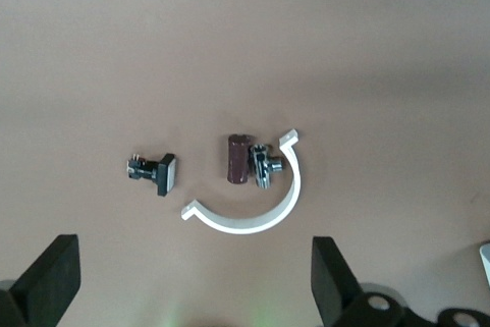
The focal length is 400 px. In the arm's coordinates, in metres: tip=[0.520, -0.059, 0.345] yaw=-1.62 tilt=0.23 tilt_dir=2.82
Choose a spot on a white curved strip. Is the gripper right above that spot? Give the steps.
White curved strip: pixel (195, 209)
Going straight down, the gripper lands at: (228, 74)
Offset right in the picture ≈ -0.050 m
Offset up in the picture ≈ -0.193 m
Picture right, in the arm's axes = (cos(yaw), sin(yaw)) = (cos(-1.62), sin(-1.62)) = (-0.049, -0.999)
Picture up, in the arm's axes = (-sin(yaw), cos(yaw)) = (0.999, -0.049)
Move = offset right × picture right + offset up × picture up = -0.050 × (-0.049, -0.999) + (-0.193) × (0.999, -0.049) = (-0.190, 0.059) m
Goal = tip + move = (0.520, -0.059) + (-0.190, 0.059) = (0.330, 0.000) m
Distance to move = √((-0.190)² + 0.059²) = 0.199 m
Lined up (within 0.02 m)? 0.199 ≥ 0.02, so no
